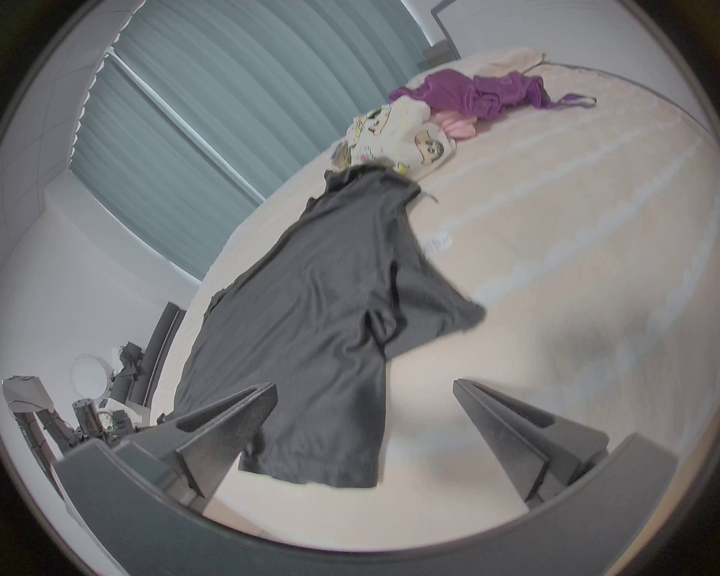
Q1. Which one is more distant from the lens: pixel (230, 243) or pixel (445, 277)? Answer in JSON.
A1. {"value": "pixel (230, 243)"}

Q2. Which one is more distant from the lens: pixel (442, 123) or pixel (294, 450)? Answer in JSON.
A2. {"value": "pixel (442, 123)"}

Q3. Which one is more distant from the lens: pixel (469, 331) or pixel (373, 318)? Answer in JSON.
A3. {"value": "pixel (373, 318)"}

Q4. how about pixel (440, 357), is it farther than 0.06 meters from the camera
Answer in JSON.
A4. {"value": true}

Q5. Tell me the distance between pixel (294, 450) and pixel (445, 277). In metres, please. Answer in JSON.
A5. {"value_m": 0.179}

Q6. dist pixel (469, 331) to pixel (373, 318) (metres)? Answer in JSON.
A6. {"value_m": 0.072}

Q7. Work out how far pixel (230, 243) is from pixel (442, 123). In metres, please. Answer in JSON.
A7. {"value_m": 1.253}

